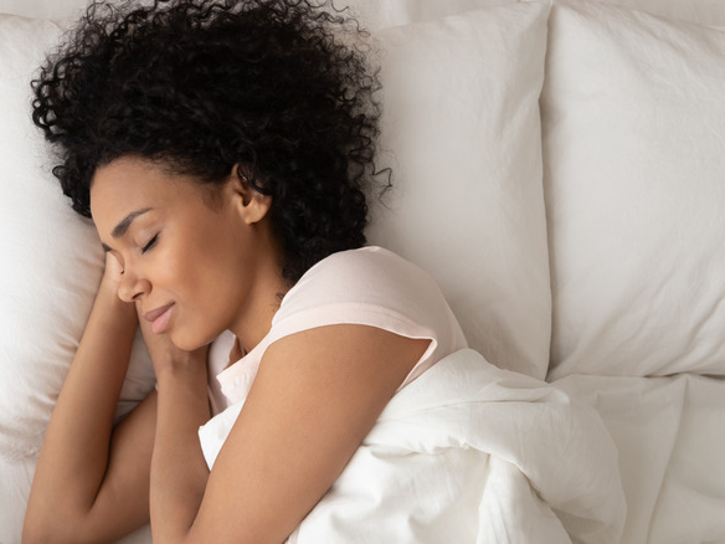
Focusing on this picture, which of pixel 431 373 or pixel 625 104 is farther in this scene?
pixel 625 104

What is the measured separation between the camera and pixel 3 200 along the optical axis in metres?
1.28

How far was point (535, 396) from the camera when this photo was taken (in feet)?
3.61

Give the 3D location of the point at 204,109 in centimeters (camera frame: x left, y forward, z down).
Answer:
(21, 116, -21)

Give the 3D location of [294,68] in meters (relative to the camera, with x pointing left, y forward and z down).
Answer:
(0.10, 1.23, -0.29)

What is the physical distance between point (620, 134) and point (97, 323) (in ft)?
2.83

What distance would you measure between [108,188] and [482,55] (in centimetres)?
62

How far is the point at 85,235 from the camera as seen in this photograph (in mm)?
1313

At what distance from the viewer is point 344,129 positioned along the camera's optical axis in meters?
1.28

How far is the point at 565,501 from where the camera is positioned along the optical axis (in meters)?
1.11

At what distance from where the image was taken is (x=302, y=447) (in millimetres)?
1005

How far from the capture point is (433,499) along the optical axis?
3.32ft

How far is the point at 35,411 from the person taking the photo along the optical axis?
1310 mm

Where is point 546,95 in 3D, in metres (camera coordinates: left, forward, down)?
(-0.31, 1.50, -0.30)

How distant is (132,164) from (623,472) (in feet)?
2.73

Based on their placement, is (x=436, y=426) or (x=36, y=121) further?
(x=36, y=121)

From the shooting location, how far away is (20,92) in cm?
129

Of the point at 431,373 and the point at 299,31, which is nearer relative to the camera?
the point at 431,373

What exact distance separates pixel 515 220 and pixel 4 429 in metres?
0.84

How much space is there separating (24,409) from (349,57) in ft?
2.35

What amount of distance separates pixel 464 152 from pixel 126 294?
1.84ft
